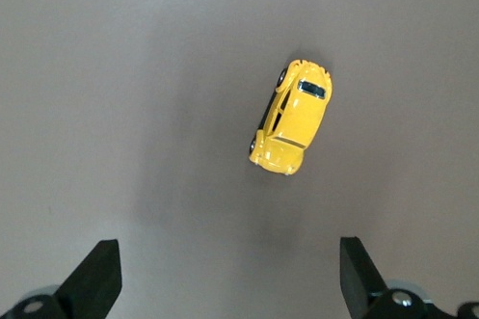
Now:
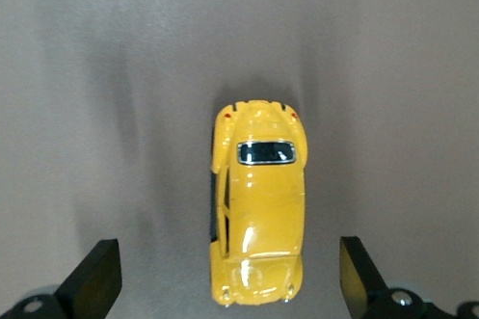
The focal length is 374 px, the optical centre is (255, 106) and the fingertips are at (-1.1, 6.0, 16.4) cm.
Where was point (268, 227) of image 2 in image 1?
[298, 126]
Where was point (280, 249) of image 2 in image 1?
[299, 140]
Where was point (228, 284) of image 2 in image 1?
[260, 153]
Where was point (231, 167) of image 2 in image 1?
[292, 89]
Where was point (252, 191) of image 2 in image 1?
[297, 105]
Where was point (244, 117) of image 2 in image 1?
[305, 68]
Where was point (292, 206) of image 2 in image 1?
[314, 120]
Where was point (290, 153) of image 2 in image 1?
[322, 94]
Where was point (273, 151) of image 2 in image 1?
[314, 90]
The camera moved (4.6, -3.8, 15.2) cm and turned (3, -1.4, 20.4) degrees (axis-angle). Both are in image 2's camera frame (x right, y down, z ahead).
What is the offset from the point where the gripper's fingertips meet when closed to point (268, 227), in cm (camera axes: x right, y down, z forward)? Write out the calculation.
In image 1: (298, 126)
Lens distortion: small
Corrected for the turn = (298, 126) rotated by (-3, 1.4, -20.4) degrees = (315, 127)
Disparity in y = 127 - 227 = -100 px
Pixels from centre = 127 - 106 = 21 px
Depth = (focal length · move down - pixels from centre · move ahead) / disparity = (374 · (-3.8) - 21 · 15.2) / (-100) = (-1421.2 - 319.2) / (-100) = -1740.4 / (-100) = 17.4 cm
Right of the camera = (x - centre x) · depth / focal length = (268 - 255) · 17.4 / 374 = 0.6 cm
Down from the camera = (y - centre y) · depth / focal length = (227 - 106) · 17.4 / 374 = 5.6 cm
From the fingertips = (right, down, depth) - fingertips = (0.6, 5.6, 17.4) - (-1.1, 6.0, 16.4) = (1.7, -0.4, 1.0) cm
Is that point where the fingertips would close? maybe
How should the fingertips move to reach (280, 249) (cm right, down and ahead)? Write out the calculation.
In image 1: (299, 140)
Lens distortion: small
Corrected for the turn = (299, 140) rotated by (-3, 1.4, -20.4) degrees = (321, 140)
Disparity in y = 140 - 249 = -109 px
Pixels from centre = 140 - 106 = 34 px
Depth = (focal length · move down - pixels from centre · move ahead) / disparity = (374 · (-3.8) - 34 · 15.2) / (-109) = (-1421.2 - 516.8) / (-109) = -1938 / (-109) = 17.8 cm
Right of the camera = (x - centre x) · depth / focal length = (280 - 255) · 17.8 / 374 = 1.2 cm
Down from the camera = (y - centre y) · depth / focal length = (249 - 106) · 17.8 / 374 = 6.8 cm
From the fingertips = (right, down, depth) - fingertips = (1.2, 6.8, 17.8) - (-1.1, 6.0, 16.4) = (2.3, 0.8, 1.4) cm
Is that point where the fingertips would close? maybe
